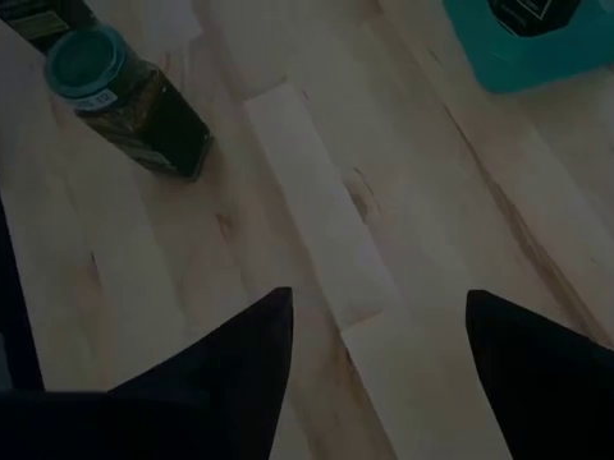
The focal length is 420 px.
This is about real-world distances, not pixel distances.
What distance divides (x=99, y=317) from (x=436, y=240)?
0.788ft

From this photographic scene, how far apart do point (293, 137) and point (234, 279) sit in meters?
0.11

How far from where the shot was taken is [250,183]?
30.9 cm

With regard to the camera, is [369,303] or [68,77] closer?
[68,77]

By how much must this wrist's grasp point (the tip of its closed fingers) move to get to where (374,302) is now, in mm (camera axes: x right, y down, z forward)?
(23, 28, 161)

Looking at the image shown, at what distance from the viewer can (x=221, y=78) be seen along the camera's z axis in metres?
0.34

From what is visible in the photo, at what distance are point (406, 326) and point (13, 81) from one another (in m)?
0.39

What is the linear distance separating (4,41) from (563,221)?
19.11 inches

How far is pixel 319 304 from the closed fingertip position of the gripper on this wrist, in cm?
17.1

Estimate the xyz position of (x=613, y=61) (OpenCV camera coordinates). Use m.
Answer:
(0.221, -0.122, 0.279)

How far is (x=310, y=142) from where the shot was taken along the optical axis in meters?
0.31

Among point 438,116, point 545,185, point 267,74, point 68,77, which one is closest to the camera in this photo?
point 68,77

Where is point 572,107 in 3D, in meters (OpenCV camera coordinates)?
(0.189, -0.087, 0.277)

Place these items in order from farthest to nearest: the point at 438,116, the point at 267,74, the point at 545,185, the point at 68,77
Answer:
1. the point at 267,74
2. the point at 438,116
3. the point at 545,185
4. the point at 68,77

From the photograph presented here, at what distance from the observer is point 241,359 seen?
69mm

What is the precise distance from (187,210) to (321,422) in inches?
6.86

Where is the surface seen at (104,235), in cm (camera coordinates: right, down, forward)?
(-14.8, 0.4, 32.1)

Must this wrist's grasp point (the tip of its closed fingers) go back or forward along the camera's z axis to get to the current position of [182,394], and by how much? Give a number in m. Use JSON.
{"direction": "back", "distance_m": 0.050}

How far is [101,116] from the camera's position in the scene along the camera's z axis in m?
0.24

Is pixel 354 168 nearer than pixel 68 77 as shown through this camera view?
No

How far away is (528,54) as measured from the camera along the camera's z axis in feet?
0.80

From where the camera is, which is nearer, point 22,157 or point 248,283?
point 248,283

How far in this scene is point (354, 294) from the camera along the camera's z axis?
272 mm

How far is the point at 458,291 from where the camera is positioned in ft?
0.85

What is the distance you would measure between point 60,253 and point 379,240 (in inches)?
9.26

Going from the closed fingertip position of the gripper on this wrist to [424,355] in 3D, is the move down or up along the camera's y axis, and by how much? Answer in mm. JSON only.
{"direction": "down", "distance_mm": 60}

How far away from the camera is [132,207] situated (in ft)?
1.06
